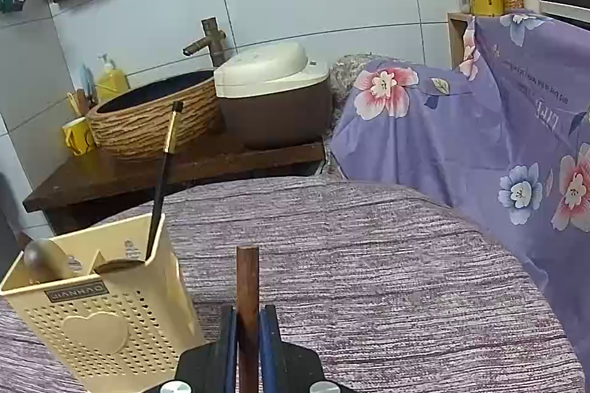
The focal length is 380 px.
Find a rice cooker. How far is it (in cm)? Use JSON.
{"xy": [275, 100], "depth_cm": 70.5}
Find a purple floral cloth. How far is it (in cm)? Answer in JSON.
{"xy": [534, 173], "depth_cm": 64.9}
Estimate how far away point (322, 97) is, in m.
0.731
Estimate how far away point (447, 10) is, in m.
0.969
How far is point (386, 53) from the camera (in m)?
1.080
